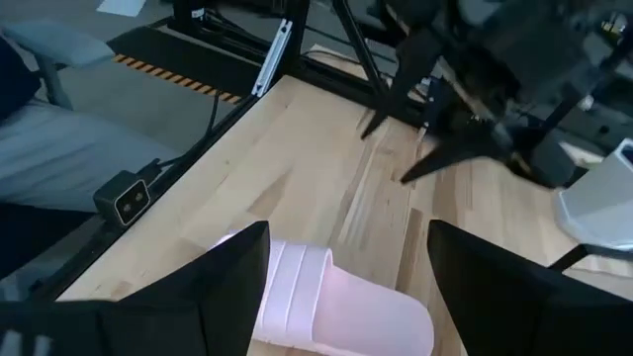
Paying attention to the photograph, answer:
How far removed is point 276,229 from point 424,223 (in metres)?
0.223

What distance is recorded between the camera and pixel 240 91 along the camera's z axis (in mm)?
605

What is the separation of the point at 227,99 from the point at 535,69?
1.576 ft

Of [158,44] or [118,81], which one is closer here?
[118,81]

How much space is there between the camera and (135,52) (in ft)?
6.866

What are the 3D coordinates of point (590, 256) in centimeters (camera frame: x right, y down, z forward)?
(43.2, 12.5, 51.1)

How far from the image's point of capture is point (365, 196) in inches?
19.31

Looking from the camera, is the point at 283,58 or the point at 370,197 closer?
the point at 370,197

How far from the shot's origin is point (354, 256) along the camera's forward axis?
16.29 inches

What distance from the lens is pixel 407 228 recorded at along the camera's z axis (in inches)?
18.38

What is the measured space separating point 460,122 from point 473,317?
613 mm

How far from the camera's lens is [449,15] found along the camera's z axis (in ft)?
0.726

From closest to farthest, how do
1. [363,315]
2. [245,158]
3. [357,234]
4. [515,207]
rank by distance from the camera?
[363,315], [357,234], [245,158], [515,207]

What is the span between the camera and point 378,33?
33.79 inches

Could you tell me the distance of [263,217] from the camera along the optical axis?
0.421 meters

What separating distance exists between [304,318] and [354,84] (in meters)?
0.514

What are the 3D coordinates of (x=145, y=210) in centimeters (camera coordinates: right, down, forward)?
(-21.4, 3.8, 38.6)

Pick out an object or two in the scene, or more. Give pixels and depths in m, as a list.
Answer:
- slide [336,302]: 0.337 m
